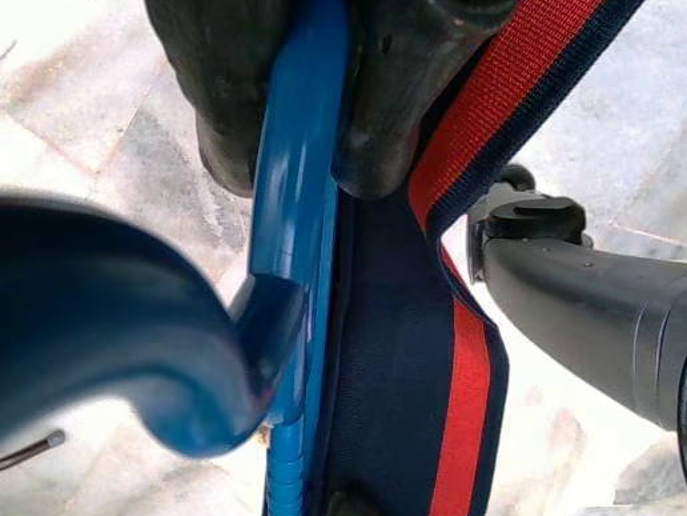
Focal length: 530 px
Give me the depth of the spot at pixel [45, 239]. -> 1.8 in.
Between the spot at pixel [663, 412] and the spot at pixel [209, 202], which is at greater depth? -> The spot at pixel [209, 202].
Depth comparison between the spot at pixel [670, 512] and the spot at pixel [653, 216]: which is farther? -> The spot at pixel [670, 512].
